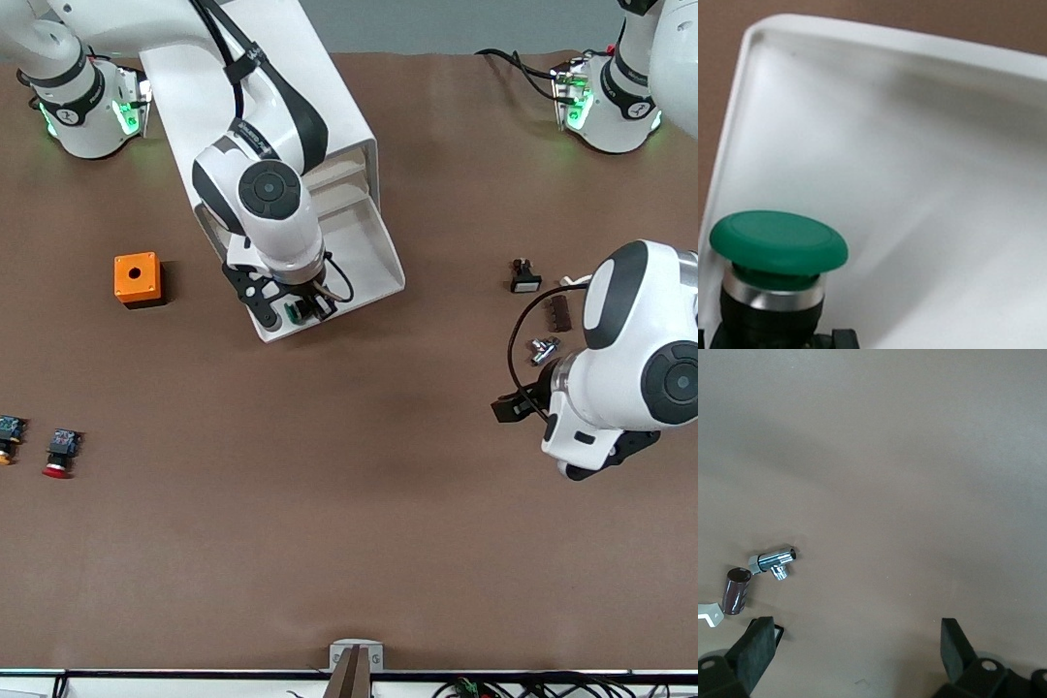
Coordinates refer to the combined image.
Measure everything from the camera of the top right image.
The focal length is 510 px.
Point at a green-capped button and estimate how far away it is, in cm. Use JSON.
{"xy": [778, 242], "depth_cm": 12.9}
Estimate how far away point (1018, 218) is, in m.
0.15
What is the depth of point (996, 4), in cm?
23.1
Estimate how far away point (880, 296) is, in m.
0.16
